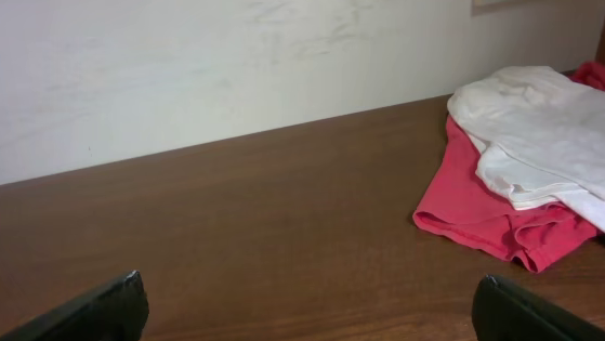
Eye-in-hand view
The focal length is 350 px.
Which would the camera see as farther away: the red garment @ (475, 211) or the scuffed white wall @ (183, 55)? Return JSON. -> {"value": "scuffed white wall"}
Estimate how far from the lens the spot at pixel (88, 139) is. (in cm) A rough figure will do. Return JSON. -> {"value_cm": 62}
Camera distance of the spot at pixel (69, 23)? (in cm) A rough figure will do. Return JSON. -> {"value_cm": 52}
